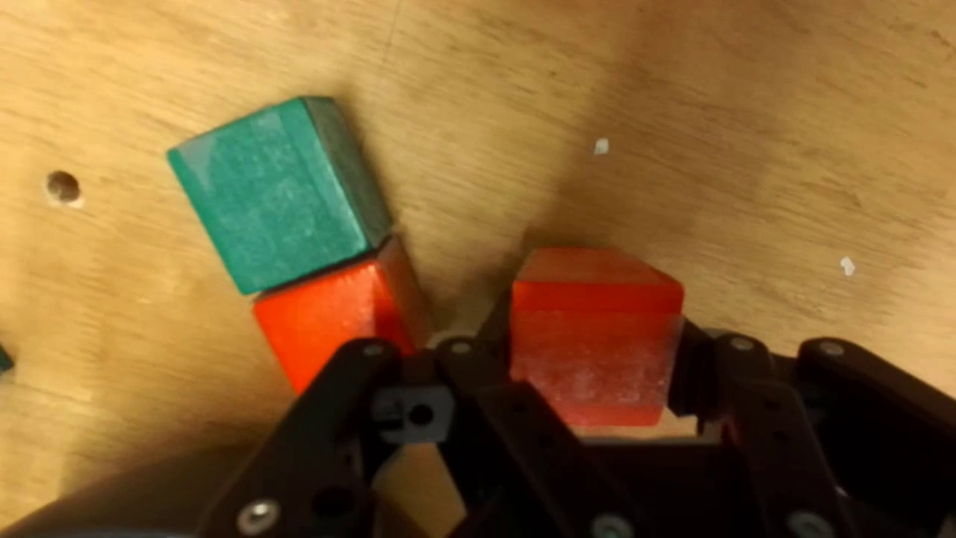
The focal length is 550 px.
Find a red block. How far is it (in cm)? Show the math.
Pixel: (595, 356)
Edge pixels: (510, 334), (678, 342)
Apparent span = √((678 − 510)² + (342 − 334)²) = 168 px
Real span ≈ 4.0 cm
Depth = focal length × real span / apparent span = 550 × 4.0 / 168 = 13.1 cm
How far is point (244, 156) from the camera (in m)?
0.129
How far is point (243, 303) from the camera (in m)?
0.170
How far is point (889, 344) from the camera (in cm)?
17.2
